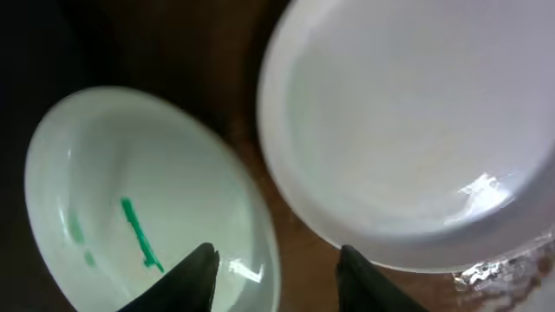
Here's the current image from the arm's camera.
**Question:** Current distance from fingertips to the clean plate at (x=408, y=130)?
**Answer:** 0.122 meters

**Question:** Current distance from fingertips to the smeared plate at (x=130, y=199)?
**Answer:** 0.151 meters

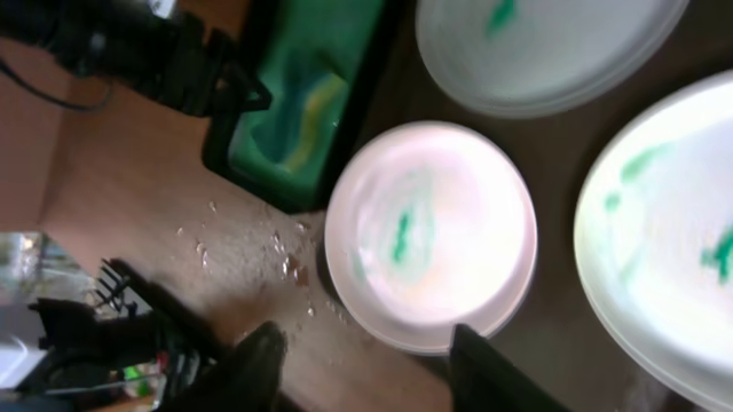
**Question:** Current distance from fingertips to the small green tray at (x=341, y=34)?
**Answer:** 0.371 meters

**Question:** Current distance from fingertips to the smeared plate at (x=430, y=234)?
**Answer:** 0.235 meters

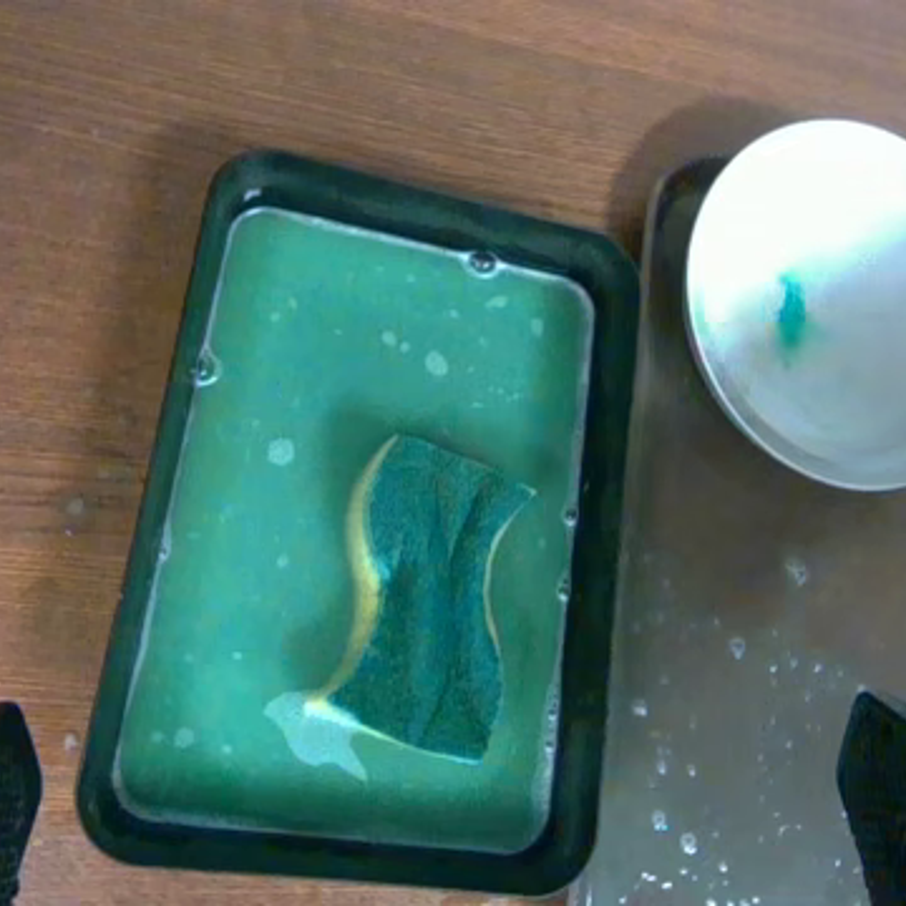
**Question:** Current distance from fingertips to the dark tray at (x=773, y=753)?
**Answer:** 0.330 meters

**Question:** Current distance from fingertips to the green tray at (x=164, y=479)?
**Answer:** 0.259 meters

